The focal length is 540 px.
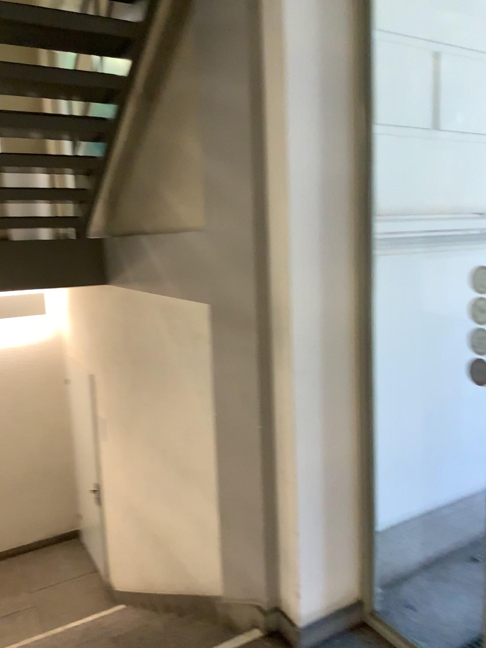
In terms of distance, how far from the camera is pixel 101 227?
381cm

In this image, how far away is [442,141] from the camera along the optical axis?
260 centimetres

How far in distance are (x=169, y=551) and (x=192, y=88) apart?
2924 millimetres

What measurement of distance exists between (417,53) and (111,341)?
2.76 meters

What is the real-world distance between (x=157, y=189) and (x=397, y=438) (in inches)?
72.3

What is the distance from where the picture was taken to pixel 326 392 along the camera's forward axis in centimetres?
228

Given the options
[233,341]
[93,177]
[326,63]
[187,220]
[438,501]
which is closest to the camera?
[326,63]

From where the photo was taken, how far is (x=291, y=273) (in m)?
2.22

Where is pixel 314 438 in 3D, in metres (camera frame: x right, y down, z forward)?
(0.31, 0.52, 2.30)

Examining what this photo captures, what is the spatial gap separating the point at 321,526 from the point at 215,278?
1.20 meters

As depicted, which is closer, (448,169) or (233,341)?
(233,341)

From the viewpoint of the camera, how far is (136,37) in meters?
2.68

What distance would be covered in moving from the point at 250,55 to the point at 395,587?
258 cm

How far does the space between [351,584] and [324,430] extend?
0.79 metres

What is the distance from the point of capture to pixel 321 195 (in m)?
2.16

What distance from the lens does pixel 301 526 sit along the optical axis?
237cm

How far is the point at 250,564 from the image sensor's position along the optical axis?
2641 millimetres

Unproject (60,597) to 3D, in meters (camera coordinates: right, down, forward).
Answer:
(-1.57, 2.44, 4.67)

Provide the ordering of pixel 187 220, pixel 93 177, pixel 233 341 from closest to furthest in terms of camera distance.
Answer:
pixel 233 341, pixel 187 220, pixel 93 177

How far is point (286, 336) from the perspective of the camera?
2264mm

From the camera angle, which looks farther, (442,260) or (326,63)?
(442,260)

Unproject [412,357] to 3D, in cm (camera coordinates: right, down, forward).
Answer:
(86, 20, 271)

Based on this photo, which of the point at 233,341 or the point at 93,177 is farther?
the point at 93,177
